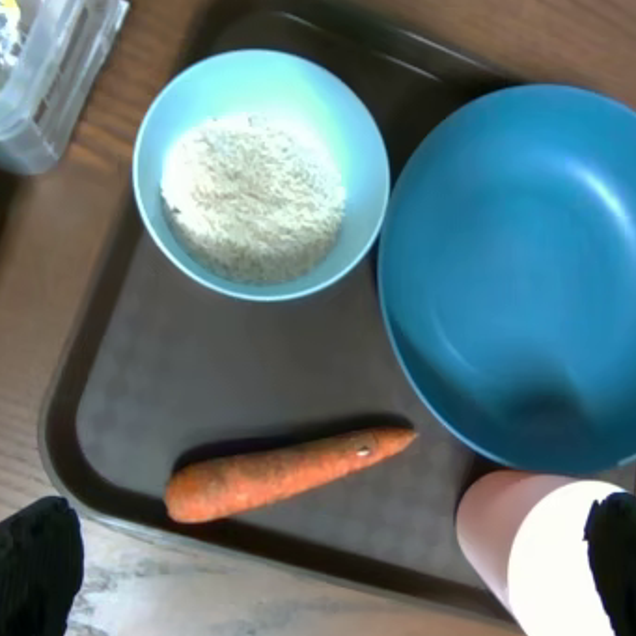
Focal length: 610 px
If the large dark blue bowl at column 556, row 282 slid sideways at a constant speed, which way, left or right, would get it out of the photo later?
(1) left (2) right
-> (1) left
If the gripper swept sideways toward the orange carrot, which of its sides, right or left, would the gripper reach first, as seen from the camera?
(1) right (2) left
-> (1) right
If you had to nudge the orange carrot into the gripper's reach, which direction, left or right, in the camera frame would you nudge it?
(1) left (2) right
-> (2) right
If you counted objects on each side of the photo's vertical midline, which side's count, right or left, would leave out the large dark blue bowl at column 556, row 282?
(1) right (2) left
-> (2) left
